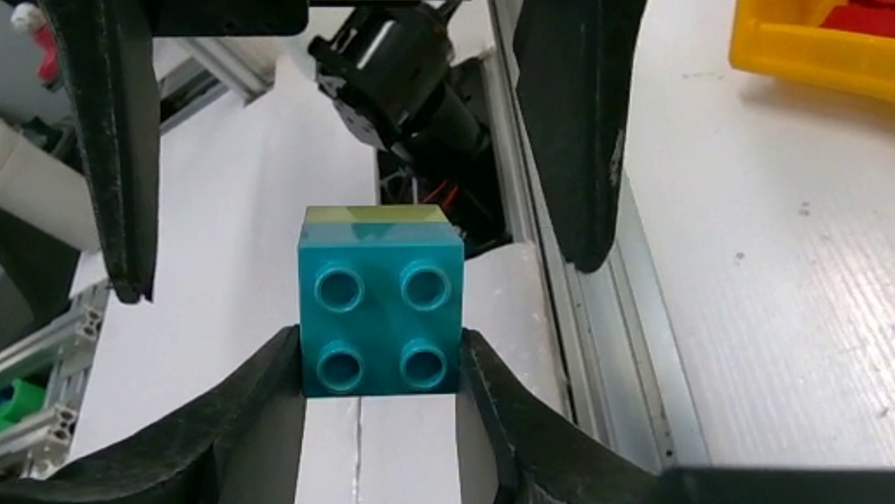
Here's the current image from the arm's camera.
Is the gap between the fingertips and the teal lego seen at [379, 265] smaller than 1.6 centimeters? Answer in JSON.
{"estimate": false}

